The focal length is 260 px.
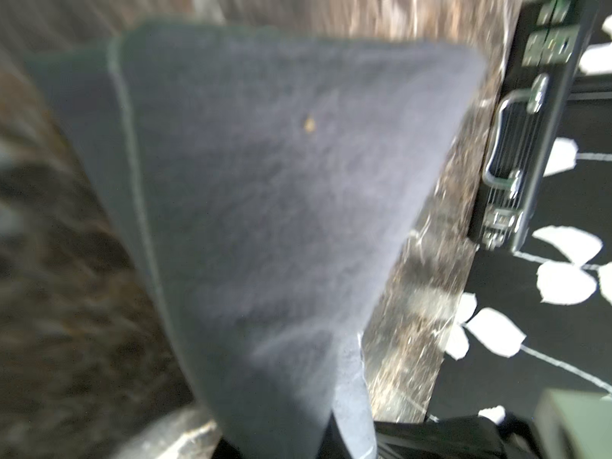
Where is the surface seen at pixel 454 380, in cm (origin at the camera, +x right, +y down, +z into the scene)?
(33.4, 31.9, 61.3)

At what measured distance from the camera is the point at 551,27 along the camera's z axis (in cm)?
29.4

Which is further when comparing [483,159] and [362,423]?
[483,159]

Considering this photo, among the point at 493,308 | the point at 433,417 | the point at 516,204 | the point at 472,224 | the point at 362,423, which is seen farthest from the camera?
the point at 433,417

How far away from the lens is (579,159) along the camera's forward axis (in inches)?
19.73

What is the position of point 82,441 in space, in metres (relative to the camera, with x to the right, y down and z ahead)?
(-0.056, 0.050, 0.061)

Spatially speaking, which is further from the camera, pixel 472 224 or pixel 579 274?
pixel 579 274

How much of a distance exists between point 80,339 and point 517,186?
0.452 m

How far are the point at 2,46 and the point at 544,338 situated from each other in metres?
0.732

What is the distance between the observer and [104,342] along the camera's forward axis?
6.0 cm

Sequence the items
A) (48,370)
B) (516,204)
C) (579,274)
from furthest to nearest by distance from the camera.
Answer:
(579,274) > (516,204) > (48,370)

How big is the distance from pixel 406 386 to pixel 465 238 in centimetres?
21.6

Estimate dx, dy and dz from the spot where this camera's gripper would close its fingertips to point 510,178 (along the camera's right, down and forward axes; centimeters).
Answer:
(27.5, -11.2, 26.2)

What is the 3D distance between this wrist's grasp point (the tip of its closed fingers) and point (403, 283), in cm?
15.9

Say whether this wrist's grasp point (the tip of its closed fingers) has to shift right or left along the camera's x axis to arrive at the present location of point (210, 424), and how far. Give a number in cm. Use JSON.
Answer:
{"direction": "left", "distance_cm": 2.6}

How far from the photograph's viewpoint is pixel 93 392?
0.198 feet

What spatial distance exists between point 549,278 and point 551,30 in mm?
410

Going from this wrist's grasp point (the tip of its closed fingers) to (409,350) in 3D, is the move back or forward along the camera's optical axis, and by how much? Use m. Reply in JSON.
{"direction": "forward", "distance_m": 0.207}

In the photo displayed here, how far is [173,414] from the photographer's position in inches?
2.65

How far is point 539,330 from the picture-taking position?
20.83 inches

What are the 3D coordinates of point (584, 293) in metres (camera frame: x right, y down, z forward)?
(0.492, 0.106, 0.495)

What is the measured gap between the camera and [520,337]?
0.544 metres

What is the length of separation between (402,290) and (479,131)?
0.212 m

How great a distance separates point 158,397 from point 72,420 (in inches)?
0.80

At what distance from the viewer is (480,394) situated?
0.588 metres

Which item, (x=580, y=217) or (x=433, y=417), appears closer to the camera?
(x=580, y=217)

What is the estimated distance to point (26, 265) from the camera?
0.151ft
